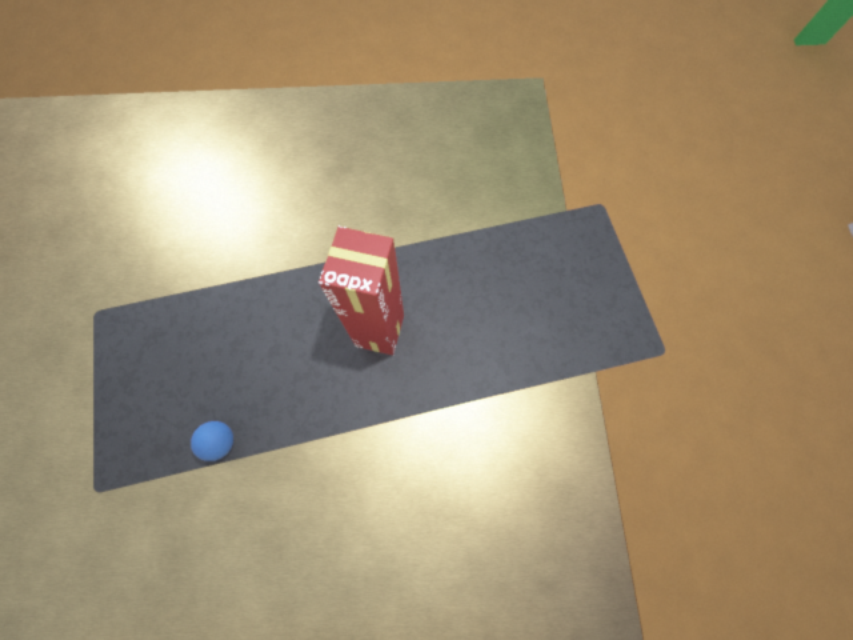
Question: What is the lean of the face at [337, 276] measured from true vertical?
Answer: 90°

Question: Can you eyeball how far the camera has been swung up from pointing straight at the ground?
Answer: 18°

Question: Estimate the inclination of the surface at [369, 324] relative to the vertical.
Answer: 0°

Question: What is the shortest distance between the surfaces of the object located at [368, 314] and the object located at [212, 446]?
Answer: 16.8 centimetres

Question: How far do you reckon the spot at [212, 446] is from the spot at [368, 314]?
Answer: 23.5 centimetres

